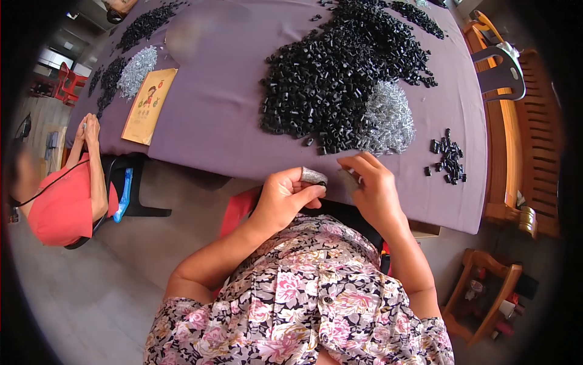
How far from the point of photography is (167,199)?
90.5cm

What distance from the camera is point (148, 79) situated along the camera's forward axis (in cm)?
33.6

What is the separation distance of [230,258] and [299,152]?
218 millimetres

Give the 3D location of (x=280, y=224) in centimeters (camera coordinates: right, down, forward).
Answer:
(-1.3, 4.4, 26.3)

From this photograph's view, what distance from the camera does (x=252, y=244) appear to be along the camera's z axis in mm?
271

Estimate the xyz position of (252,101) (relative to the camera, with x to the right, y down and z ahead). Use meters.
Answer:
(-0.070, -0.175, 0.323)

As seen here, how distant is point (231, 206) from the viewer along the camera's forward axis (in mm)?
383

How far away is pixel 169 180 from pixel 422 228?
4.357 feet

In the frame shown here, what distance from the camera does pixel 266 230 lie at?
0.26m

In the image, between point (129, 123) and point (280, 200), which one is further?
point (129, 123)

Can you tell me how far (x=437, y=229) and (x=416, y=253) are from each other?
2.097 feet

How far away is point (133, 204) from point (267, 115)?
2.432ft

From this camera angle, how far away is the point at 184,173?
0.88 m

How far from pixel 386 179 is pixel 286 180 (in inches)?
5.66

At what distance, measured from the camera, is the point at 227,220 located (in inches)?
14.76

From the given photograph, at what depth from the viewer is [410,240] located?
0.821 feet

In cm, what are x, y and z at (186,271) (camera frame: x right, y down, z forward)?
(-18.2, 14.0, 27.4)

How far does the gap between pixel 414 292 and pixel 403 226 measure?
131 millimetres

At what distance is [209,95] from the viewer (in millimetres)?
323
